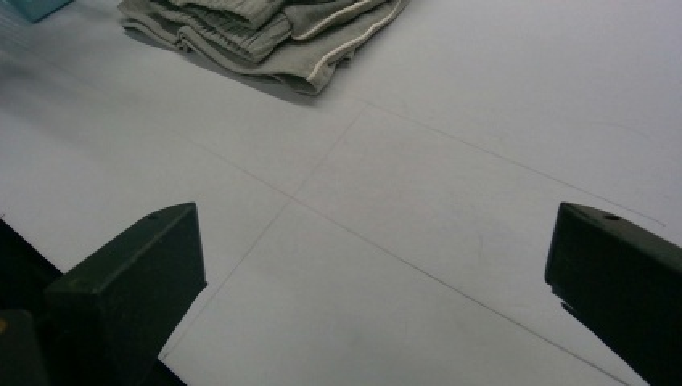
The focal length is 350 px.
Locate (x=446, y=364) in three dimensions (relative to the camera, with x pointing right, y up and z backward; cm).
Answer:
(5.0, -8.1, -16.3)

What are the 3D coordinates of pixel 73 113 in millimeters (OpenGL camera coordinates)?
(-207, 61, -269)

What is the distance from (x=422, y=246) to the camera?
0.638ft

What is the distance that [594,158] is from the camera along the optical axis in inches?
8.55

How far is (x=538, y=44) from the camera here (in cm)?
27.3

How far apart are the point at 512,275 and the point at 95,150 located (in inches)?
11.11

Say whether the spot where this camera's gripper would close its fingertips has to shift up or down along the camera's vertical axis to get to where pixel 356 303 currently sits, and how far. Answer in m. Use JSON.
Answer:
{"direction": "down", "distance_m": 0.051}

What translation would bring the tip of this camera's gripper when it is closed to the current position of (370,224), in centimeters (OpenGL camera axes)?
(0.9, -1.2, -9.2)

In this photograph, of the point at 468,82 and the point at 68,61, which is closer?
the point at 468,82

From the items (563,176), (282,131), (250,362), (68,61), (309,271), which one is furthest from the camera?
(68,61)

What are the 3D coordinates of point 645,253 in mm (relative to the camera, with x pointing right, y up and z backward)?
(60, -12, -68)

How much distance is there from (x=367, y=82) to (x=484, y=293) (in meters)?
0.168

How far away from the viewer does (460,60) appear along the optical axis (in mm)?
270

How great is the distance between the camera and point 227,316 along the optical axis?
18.2 centimetres

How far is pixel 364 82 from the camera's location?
0.867ft

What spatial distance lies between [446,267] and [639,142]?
6.12 inches

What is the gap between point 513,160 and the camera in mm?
220

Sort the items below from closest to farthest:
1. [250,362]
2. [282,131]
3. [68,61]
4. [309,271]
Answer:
[250,362], [309,271], [282,131], [68,61]

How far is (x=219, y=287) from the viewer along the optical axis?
19.0cm

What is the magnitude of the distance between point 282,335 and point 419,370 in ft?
0.223

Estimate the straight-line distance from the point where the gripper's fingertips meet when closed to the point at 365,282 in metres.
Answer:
0.085

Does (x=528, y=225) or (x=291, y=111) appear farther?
(x=291, y=111)

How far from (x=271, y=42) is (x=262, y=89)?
0.035 meters

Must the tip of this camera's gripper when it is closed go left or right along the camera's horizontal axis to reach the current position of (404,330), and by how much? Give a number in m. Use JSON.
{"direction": "right", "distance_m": 0.023}

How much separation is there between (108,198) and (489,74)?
280mm

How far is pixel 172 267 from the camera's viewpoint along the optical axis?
0.076 meters

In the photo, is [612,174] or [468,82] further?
[468,82]
